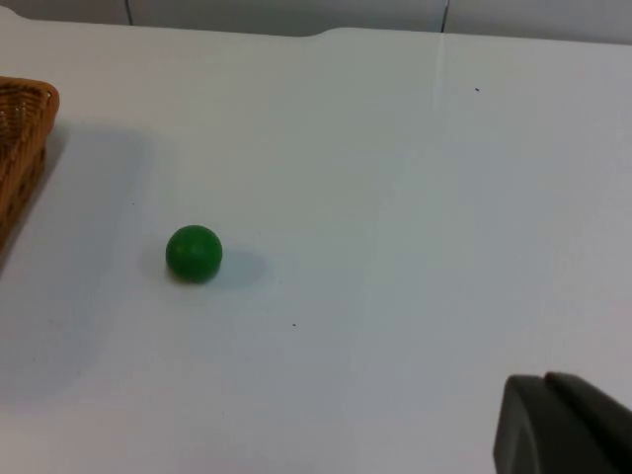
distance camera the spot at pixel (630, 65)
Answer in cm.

70.0

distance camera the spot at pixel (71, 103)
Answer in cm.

62.9

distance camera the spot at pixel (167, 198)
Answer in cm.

54.1

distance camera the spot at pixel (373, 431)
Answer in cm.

40.1

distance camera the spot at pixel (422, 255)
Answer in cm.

50.4

